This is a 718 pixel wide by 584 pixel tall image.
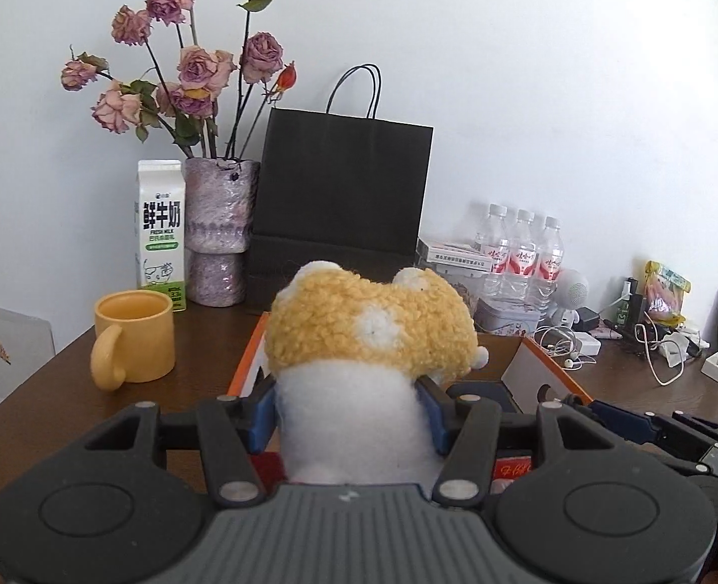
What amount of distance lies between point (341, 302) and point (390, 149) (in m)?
0.45

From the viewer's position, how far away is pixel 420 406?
12.1 centimetres

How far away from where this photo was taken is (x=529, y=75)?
58.9 centimetres

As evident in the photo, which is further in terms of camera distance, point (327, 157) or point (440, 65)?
point (440, 65)

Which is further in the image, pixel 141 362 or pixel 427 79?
pixel 427 79

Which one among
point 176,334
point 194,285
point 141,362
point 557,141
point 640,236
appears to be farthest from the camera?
point 640,236

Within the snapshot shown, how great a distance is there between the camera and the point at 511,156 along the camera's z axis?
2.094 feet

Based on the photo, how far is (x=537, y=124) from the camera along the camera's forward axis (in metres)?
0.62

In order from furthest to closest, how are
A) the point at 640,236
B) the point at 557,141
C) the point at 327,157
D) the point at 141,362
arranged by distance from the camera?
1. the point at 640,236
2. the point at 557,141
3. the point at 327,157
4. the point at 141,362

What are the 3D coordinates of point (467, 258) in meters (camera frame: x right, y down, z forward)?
(0.152, -0.047, 0.512)

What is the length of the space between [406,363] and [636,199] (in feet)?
2.81

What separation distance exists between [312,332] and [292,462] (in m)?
0.04

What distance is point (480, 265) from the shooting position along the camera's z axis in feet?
1.68

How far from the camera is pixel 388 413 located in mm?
114

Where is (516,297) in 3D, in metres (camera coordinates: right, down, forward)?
(0.296, 0.010, 0.664)

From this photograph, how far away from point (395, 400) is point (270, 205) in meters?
0.48

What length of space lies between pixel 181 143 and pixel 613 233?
2.840ft

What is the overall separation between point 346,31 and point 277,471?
67.4 centimetres

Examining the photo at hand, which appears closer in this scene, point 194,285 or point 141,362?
point 141,362

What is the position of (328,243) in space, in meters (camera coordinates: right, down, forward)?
(-0.045, -0.073, 0.563)

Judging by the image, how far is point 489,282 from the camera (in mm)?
655

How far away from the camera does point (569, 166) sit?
646 millimetres

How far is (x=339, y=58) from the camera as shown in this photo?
57.3cm
